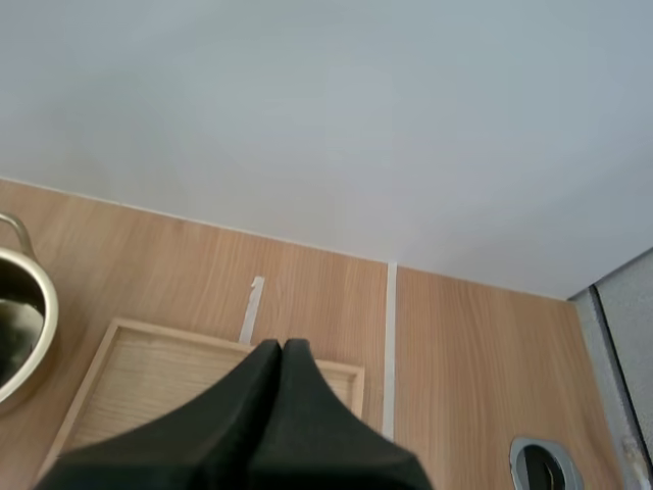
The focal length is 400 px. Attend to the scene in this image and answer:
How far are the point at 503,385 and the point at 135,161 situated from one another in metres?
0.49

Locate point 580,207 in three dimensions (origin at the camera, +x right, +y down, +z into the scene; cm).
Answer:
(25.6, -4.2, 40.0)

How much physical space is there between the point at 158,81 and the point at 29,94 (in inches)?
5.31

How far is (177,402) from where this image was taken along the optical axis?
37.4 centimetres

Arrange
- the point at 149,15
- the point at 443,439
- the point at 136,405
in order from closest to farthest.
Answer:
1. the point at 149,15
2. the point at 136,405
3. the point at 443,439

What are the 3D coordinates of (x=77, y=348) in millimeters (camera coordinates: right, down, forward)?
(-251, 99, 390)

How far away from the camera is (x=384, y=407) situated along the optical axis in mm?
419

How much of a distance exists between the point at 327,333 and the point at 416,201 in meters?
0.18

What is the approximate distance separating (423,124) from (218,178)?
221 millimetres

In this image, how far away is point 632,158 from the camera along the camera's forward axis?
344 mm

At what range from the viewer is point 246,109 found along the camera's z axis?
0.35 m

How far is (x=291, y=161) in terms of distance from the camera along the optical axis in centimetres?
39.5

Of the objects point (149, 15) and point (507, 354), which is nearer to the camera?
point (149, 15)

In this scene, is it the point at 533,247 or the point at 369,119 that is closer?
the point at 369,119

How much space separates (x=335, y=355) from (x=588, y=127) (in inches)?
12.75

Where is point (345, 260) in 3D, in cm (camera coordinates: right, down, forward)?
(2.1, 1.5, 51.1)

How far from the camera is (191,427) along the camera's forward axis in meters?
0.06

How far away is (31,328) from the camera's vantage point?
1.269ft

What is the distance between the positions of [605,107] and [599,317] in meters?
0.32

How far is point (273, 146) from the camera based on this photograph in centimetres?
38.1

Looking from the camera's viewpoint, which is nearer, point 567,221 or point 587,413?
point 567,221

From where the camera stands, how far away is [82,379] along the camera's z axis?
1.234 feet

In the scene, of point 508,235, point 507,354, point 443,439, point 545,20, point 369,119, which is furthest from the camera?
point 507,354
